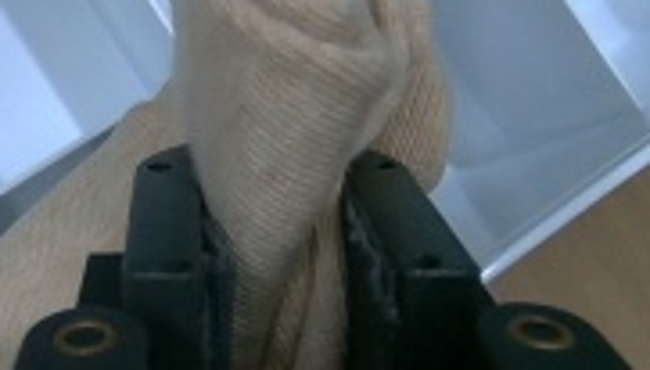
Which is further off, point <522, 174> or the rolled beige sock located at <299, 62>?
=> Point <522, 174>.
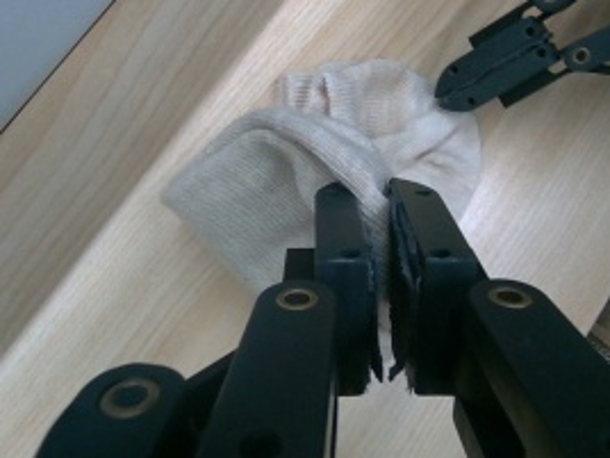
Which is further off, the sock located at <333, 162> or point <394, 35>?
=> Point <394, 35>.
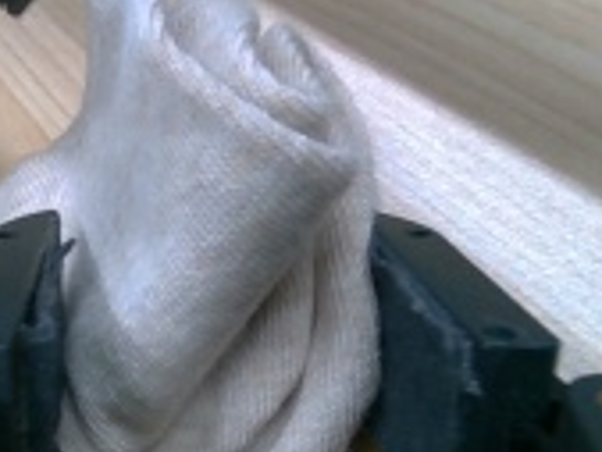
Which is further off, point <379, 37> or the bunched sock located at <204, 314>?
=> Point <379, 37>.
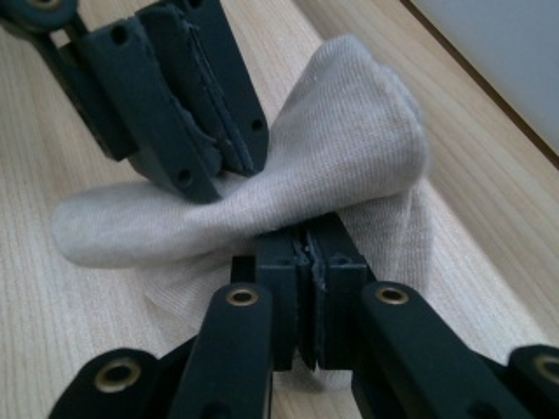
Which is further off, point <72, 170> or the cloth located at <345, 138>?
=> Point <72, 170>.
